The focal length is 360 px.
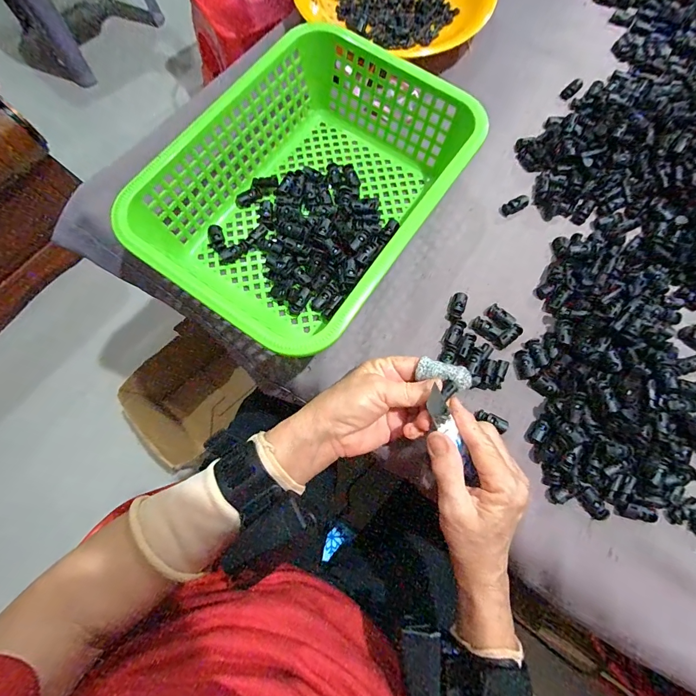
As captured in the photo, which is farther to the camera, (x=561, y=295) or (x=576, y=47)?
(x=576, y=47)

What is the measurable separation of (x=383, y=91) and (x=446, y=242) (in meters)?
0.17

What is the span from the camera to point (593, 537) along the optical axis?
31.5cm

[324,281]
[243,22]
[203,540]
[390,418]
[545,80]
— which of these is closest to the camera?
[203,540]

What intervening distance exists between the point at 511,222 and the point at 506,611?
1.176 feet

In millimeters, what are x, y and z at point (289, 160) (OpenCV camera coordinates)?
(-66, -210, 407)

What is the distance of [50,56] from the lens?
109.5cm

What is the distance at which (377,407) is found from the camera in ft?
0.93

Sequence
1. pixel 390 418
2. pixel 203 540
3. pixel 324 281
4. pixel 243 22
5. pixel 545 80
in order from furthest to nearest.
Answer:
1. pixel 243 22
2. pixel 545 80
3. pixel 324 281
4. pixel 390 418
5. pixel 203 540

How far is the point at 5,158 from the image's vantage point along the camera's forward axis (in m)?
0.68

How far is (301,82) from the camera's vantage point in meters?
0.39

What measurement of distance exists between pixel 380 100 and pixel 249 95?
0.14 meters

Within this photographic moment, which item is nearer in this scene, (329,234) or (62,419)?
(329,234)

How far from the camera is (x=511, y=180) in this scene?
0.41 meters

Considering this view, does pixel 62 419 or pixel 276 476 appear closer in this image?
pixel 276 476

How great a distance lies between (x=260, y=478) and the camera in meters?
0.29

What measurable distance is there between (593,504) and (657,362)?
138 millimetres

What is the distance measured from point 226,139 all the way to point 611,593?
535 millimetres

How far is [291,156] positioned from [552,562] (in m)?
0.48

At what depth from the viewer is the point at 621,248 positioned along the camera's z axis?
14.88 inches

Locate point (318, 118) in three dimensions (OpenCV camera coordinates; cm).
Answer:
(-3.4, -26.5, 41.7)

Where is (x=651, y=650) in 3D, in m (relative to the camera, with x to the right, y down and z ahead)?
(0.249, 0.248, 0.296)

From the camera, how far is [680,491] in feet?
1.03
